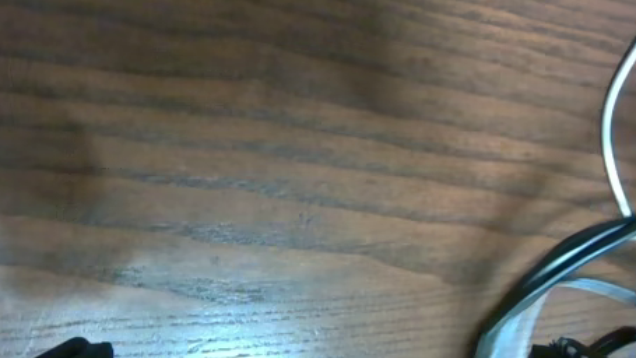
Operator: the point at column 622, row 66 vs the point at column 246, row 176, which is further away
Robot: the point at column 622, row 66
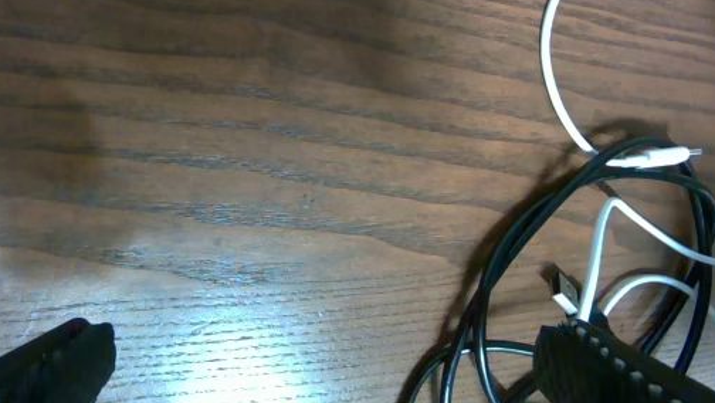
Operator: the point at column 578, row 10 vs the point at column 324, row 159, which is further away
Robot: the point at column 578, row 10
